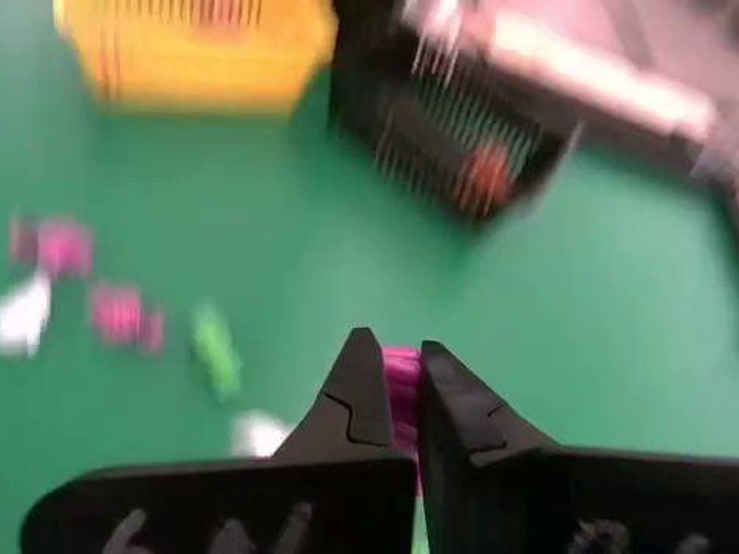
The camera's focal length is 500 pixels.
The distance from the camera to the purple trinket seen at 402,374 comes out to 9.0 centimeters.
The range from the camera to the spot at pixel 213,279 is 26.0 centimeters.
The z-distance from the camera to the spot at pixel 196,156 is 30.1 centimeters.
